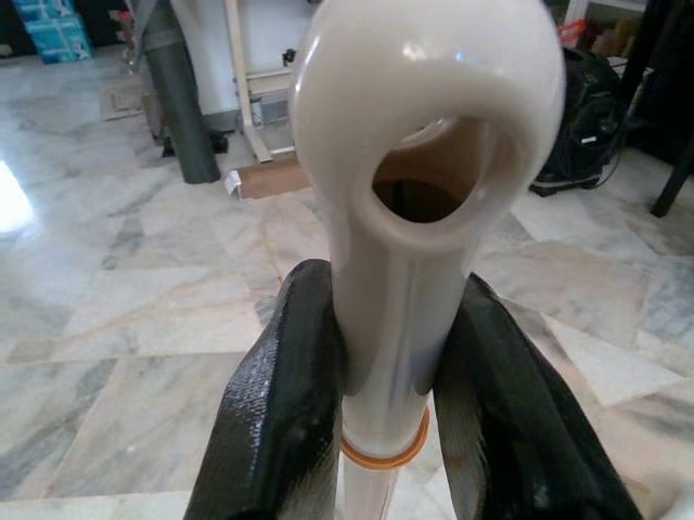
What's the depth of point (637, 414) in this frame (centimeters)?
92.1 cm

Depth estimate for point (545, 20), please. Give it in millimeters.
67 mm

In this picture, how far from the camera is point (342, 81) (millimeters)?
57 mm

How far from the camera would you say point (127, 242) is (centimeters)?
138.6 cm

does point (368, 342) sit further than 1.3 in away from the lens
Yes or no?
yes

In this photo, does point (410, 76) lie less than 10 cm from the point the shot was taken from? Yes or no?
yes

